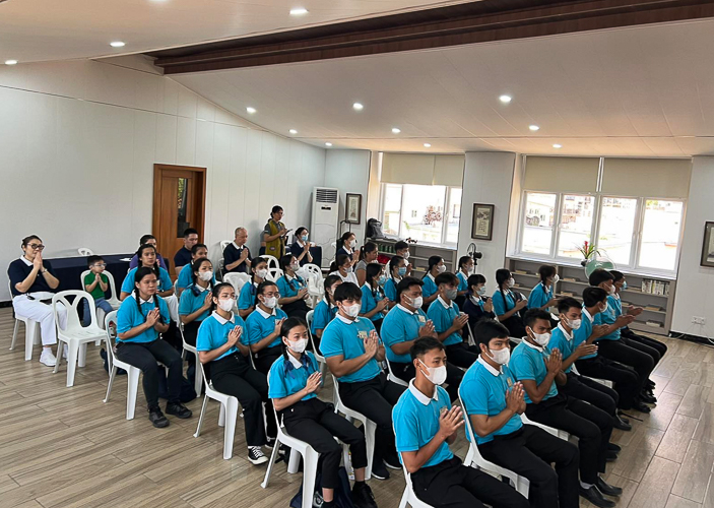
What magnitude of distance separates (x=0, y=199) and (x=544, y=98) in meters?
7.25

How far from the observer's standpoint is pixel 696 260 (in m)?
8.53

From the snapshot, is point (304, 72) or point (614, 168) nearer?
point (304, 72)

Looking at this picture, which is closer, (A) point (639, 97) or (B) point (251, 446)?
(B) point (251, 446)

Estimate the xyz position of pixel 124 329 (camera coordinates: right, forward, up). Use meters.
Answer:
(-1.93, 4.53, -0.63)

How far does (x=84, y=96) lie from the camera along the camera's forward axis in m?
8.30

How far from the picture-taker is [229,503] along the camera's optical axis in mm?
3418

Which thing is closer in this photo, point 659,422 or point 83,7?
point 83,7

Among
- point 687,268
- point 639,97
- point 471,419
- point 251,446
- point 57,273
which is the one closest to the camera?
point 471,419

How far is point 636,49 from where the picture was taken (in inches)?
195

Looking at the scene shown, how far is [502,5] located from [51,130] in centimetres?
648

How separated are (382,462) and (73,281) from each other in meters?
5.42

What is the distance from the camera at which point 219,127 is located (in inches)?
410

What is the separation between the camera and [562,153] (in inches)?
389

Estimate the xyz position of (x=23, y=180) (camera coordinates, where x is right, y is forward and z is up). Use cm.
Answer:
(-470, 771, 104)

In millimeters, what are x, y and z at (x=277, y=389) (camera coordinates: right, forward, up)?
(-497, 3430, -851)

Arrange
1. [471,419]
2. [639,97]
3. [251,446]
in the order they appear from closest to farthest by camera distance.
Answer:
[471,419], [251,446], [639,97]

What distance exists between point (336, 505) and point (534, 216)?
860 cm

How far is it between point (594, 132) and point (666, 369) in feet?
10.7

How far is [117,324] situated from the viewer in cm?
455

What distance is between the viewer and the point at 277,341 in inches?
184

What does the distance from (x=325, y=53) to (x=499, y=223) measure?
16.8ft

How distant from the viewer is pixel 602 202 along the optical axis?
1000 cm
